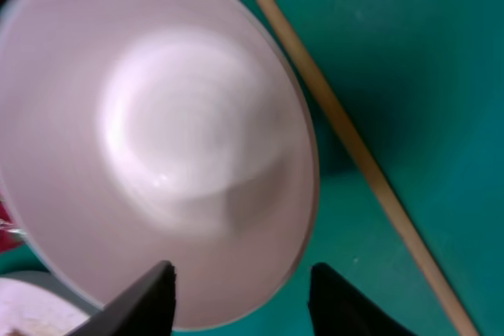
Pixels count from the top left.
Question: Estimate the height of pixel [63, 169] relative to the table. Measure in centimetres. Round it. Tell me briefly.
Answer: It's 3 cm up.

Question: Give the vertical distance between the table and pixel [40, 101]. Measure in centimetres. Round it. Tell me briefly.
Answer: Its height is 3 cm.

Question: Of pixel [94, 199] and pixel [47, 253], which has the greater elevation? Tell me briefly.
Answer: Pixel [47, 253] is higher.

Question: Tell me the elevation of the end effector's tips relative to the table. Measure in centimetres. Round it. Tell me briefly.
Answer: I'd estimate 5 cm.

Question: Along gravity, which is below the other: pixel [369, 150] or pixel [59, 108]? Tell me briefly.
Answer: It's pixel [369, 150].

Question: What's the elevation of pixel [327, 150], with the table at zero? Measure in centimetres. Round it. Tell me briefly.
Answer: It's 0 cm up.

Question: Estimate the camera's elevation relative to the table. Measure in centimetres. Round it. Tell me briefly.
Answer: The camera is at 12 cm.

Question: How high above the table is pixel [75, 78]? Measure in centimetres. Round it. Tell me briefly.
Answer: It's 3 cm up.

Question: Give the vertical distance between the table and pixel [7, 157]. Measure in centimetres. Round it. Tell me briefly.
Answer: It's 4 cm up.

